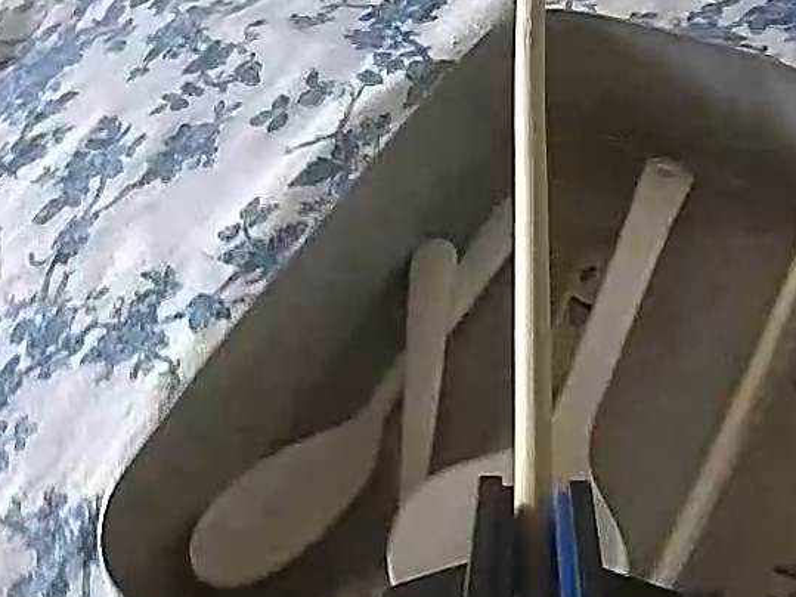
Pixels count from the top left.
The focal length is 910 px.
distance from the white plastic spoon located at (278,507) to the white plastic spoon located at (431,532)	0.05 m
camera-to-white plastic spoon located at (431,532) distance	0.20 m
